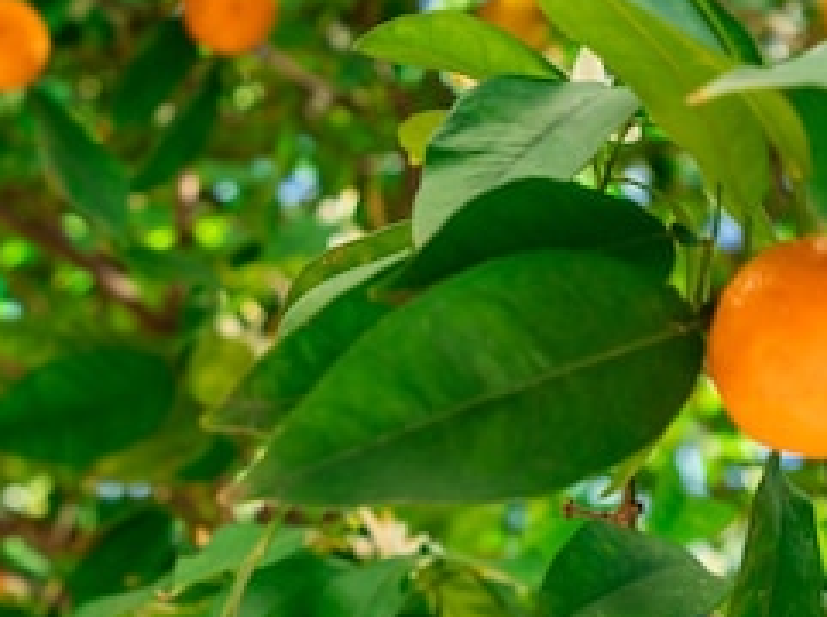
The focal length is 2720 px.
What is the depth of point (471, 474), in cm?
62.7
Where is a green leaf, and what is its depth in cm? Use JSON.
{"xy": [492, 389], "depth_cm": 63.3}
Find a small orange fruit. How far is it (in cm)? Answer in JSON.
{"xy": [821, 347], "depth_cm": 63.5}
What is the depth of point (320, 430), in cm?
61.9
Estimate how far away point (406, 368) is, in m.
0.62
